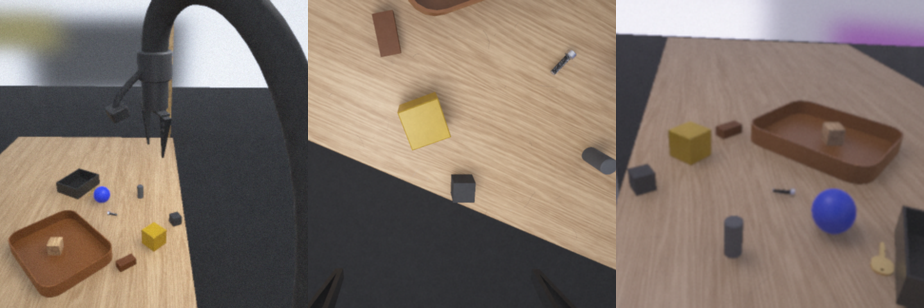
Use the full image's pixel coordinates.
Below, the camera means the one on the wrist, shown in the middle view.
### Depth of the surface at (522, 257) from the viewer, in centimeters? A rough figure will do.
Around 129 cm.

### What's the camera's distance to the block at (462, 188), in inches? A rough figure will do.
Looks like 16 in.

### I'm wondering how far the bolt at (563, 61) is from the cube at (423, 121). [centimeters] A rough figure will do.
19 cm

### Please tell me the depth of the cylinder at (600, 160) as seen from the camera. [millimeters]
Approximately 408 mm.

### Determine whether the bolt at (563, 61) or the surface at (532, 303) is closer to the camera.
I'd say the bolt at (563, 61).

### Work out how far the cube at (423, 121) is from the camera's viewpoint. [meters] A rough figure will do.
Approximately 0.35 m.

